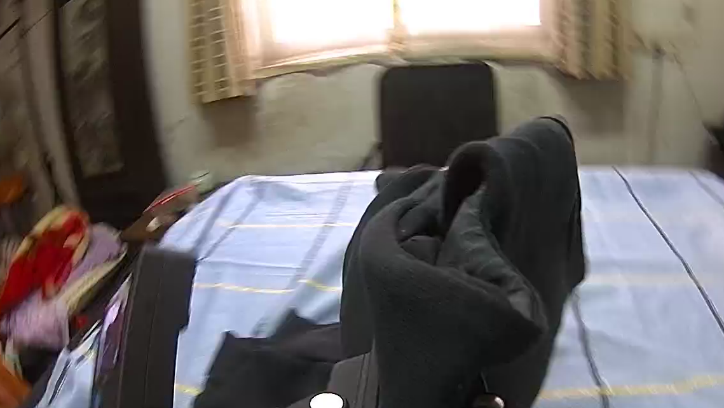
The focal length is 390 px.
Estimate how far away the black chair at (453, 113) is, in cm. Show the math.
Real span ≈ 43.5 cm
Edges: (378, 117), (498, 112)
Span in pixels = √((498 - 378)² + (117 - 112)²) = 120 px
Depth = focal length · real span / span in pixels = 390 · 43.5 / 120 = 141.4 cm
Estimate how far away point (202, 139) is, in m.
1.570
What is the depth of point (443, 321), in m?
0.068
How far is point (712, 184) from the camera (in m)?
0.576
